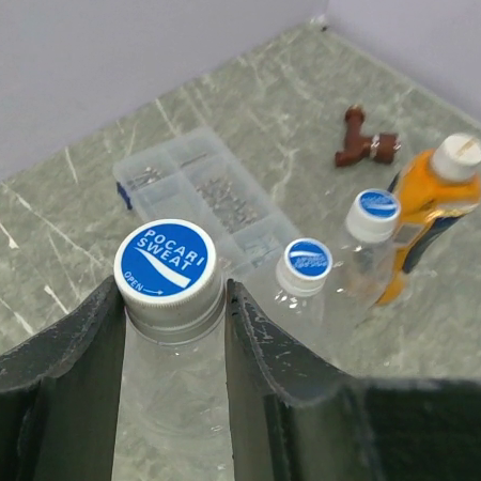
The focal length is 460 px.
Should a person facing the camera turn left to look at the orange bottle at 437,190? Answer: yes
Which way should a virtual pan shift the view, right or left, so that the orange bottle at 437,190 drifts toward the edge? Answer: left
